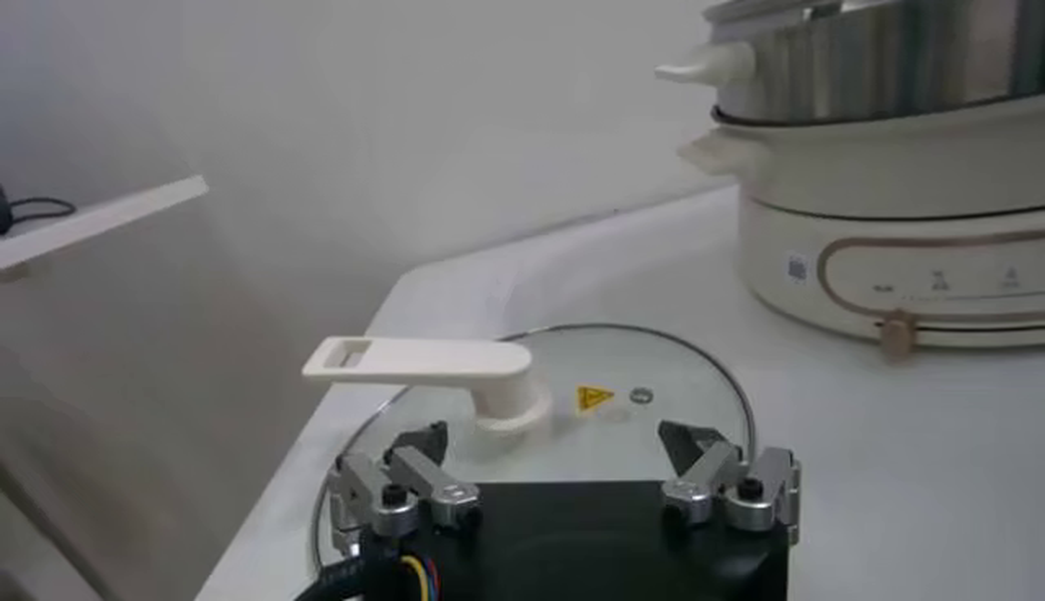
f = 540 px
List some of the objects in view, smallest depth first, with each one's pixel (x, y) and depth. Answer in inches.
- white electric cooker: [885, 155]; 11.3 in
- stainless steel steamer pot: [771, 62]; 12.7 in
- glass pot lid: [611, 386]; 15.5 in
- white shelf: [35, 240]; 16.5 in

